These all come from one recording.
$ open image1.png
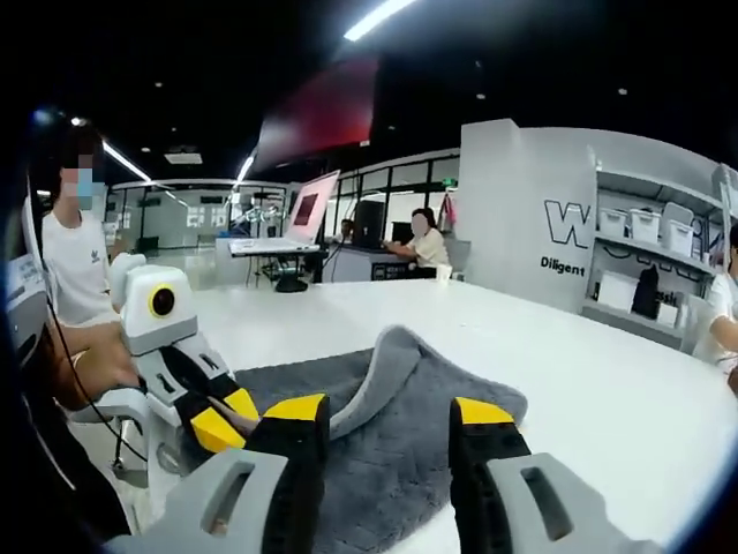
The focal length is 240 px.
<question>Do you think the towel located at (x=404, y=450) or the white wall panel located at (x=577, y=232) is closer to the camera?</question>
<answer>The towel</answer>
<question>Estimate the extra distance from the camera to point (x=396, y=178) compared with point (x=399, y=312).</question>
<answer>Approximately 381 cm</answer>
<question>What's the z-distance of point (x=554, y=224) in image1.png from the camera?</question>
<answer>Approximately 208 cm</answer>
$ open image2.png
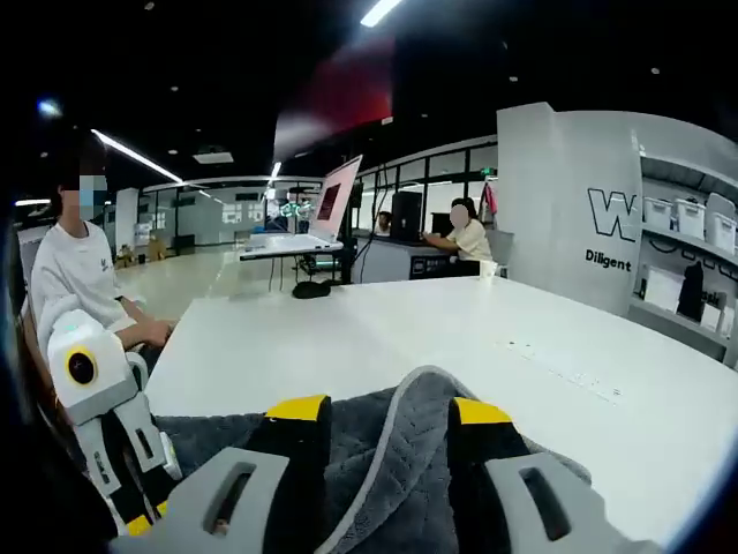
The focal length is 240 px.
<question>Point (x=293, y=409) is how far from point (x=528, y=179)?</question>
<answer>Approximately 287 cm</answer>
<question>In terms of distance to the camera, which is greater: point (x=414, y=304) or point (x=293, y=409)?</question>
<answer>Point (x=414, y=304)</answer>
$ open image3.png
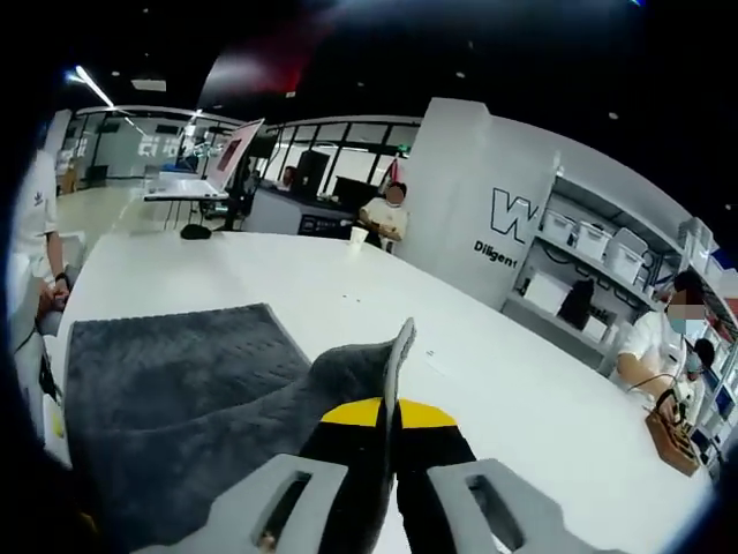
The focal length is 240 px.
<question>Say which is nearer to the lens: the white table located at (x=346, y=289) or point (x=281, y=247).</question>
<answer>The white table located at (x=346, y=289)</answer>
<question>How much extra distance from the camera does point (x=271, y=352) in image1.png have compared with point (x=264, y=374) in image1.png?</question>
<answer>Approximately 7 cm</answer>
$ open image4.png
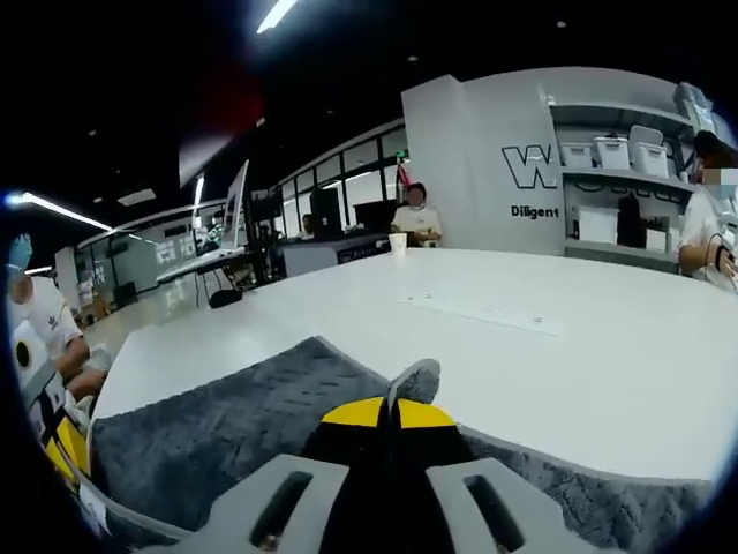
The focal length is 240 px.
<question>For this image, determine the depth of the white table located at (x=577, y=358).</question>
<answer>Approximately 20 cm</answer>
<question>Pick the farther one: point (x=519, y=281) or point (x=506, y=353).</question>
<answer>Point (x=519, y=281)</answer>
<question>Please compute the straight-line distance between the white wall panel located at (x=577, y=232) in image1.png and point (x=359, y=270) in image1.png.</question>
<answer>Approximately 240 cm</answer>
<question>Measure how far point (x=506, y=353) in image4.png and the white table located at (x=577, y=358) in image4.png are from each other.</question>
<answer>Approximately 9 cm</answer>
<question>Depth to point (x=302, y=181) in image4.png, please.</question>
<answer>Approximately 506 cm</answer>
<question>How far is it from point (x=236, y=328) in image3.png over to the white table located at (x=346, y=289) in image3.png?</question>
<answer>Approximately 32 cm</answer>
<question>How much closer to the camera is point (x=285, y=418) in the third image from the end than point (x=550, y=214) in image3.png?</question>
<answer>158 cm</answer>
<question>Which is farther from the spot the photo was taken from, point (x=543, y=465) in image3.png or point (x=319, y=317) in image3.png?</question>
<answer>Point (x=319, y=317) in image3.png</answer>
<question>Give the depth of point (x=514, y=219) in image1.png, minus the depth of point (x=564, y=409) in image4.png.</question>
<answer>221 cm</answer>
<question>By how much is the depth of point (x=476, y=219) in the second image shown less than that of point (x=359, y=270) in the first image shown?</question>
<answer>40 cm</answer>
